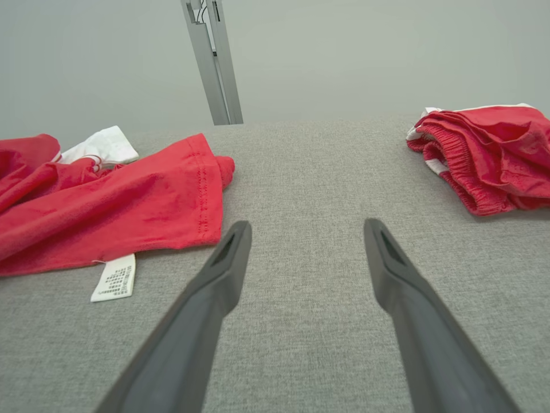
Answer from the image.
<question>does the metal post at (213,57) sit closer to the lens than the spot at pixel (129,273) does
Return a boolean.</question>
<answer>False</answer>
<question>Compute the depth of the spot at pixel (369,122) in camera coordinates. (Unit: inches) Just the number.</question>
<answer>14</answer>
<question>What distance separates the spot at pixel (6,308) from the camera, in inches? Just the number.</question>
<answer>7</answer>
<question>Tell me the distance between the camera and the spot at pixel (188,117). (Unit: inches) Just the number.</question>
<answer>28</answer>
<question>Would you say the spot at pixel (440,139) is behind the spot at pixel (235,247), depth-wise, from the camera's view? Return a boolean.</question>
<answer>True</answer>
